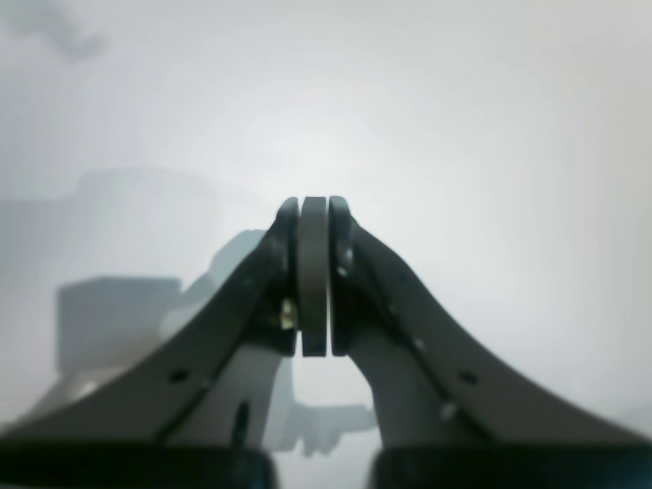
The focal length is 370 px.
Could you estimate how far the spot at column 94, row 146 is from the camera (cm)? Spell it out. fourteen centimetres
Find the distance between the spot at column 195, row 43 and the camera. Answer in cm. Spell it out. fifteen centimetres
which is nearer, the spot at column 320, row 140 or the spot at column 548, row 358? the spot at column 320, row 140
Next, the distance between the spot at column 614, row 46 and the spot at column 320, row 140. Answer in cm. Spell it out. eighteen centimetres
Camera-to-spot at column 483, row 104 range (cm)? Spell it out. eighteen centimetres
